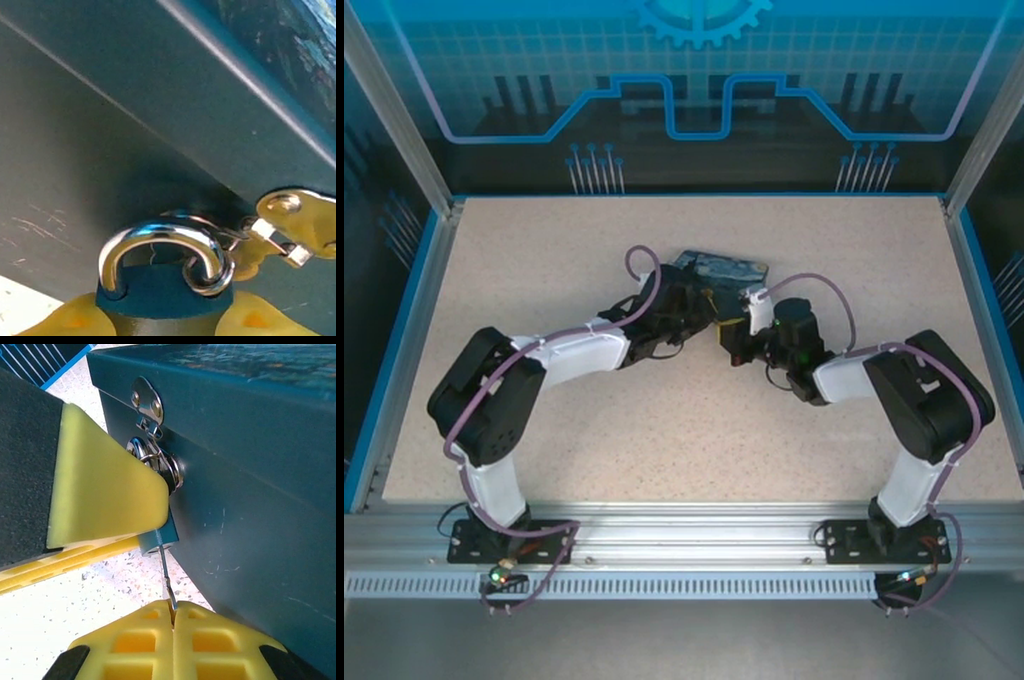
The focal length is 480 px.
What's the length of the vector from pixel [294, 148] to the padlock @ [151, 288]?
1) 3.9 centimeters
2) 6.2 centimeters
Answer:
1
What's the length of the vector from pixel [274, 144] to pixel [54, 102]?
1) 3.1 centimeters
2) 1.6 centimeters
3) 0.8 centimeters
4) 0.4 centimeters
Answer:
1
What's the length of the vector from pixel [187, 212] to pixel [153, 126]?
1) 2.7 centimeters
2) 11.3 centimeters
3) 1.3 centimeters
4) 5.5 centimeters
Answer:
1
What's the length of the vector from pixel [221, 241] to pixel [218, 233]?
Answer:
0.2 centimeters.
Work out how far the padlock @ [151, 288] is from the camera's viewpoint.
1) 8.6 centimeters
2) 18.6 centimeters
3) 4.0 centimeters
Answer:
1
How far off is pixel [54, 102] from whoever took this picture?
1) 1.5 centimeters
2) 6.6 centimeters
3) 4.1 centimeters
4) 2.5 centimeters
Answer:
2
Let me know the depth of pixel [274, 144].
1) 6.1 centimeters
2) 11.6 centimeters
Answer:
1
please estimate depth for pixel [153, 126]
1) 6.0 centimeters
2) 3.4 centimeters
3) 1.9 centimeters
Answer:
1
